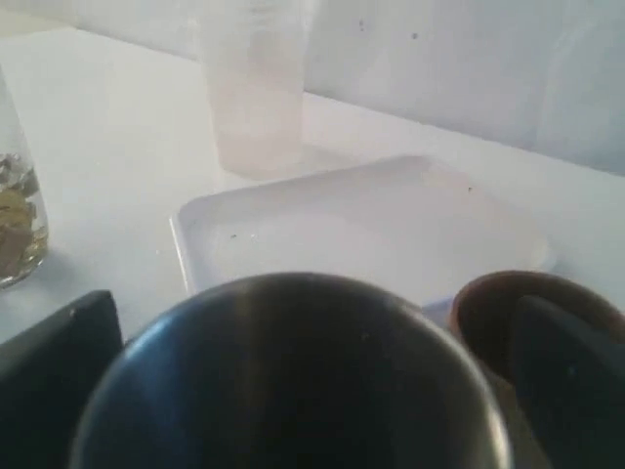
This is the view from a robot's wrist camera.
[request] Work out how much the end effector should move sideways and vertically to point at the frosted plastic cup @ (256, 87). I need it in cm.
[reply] left: 4.6 centimeters, up: 2.9 centimeters
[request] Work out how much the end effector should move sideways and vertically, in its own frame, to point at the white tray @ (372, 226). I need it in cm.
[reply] right: 4.9 centimeters, down: 6.5 centimeters
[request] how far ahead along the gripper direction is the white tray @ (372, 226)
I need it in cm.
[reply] ~24.3 centimeters
